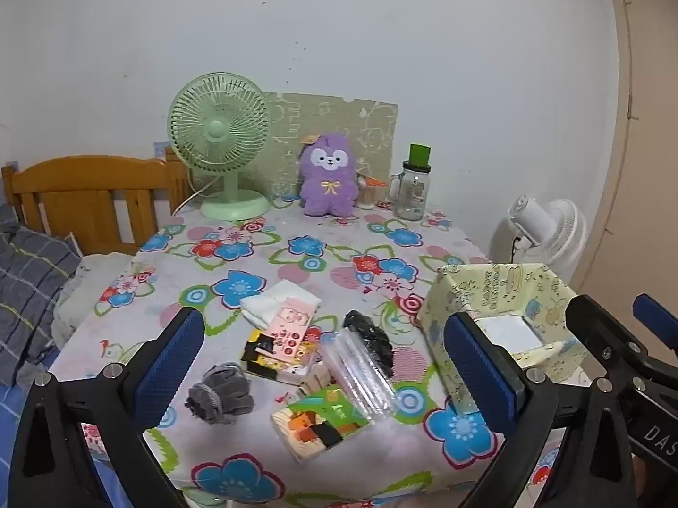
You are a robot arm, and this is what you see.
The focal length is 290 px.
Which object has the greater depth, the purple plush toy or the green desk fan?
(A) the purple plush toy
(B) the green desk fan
(A)
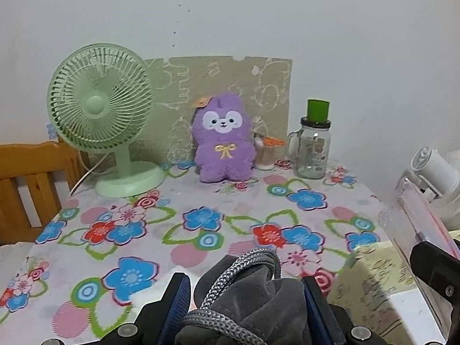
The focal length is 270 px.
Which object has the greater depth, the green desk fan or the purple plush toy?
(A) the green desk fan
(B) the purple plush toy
(B)
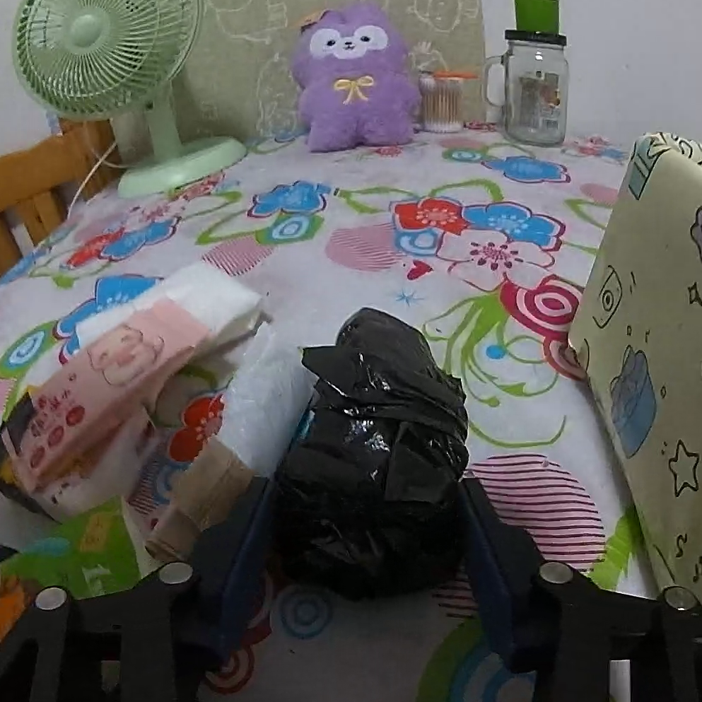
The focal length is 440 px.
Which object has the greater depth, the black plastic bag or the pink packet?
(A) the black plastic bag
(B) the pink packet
(B)
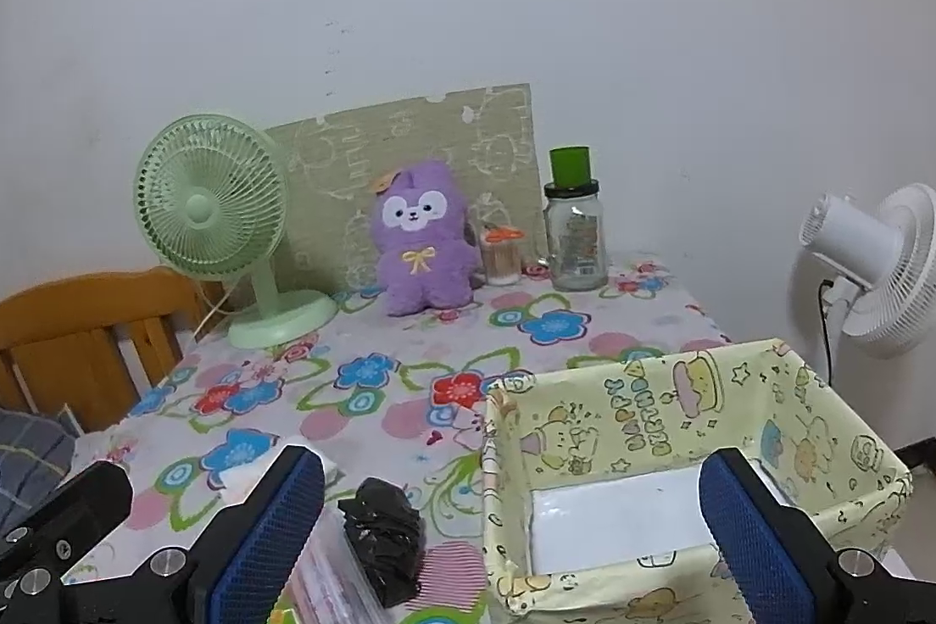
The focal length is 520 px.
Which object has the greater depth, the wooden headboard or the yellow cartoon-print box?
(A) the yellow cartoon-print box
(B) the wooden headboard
(B)
